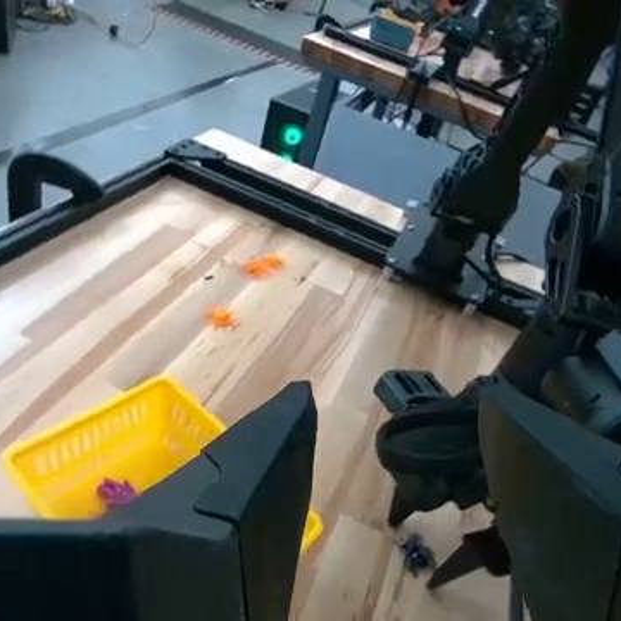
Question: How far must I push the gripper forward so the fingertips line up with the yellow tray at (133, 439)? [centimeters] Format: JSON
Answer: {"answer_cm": 23.0}

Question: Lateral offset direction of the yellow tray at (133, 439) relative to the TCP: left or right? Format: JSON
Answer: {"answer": "left"}

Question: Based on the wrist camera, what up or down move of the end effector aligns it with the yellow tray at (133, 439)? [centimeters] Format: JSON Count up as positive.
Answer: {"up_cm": -15.3}

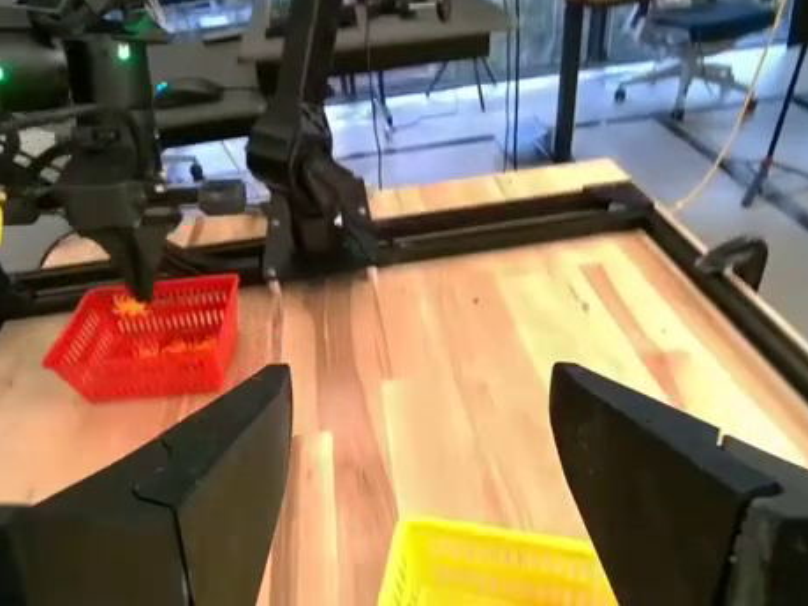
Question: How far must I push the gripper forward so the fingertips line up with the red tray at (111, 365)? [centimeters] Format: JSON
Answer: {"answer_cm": 32.6}

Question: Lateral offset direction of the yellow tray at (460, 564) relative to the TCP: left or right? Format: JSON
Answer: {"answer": "right"}

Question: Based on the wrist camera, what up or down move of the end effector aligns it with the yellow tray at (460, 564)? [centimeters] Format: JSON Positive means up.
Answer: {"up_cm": -21.1}

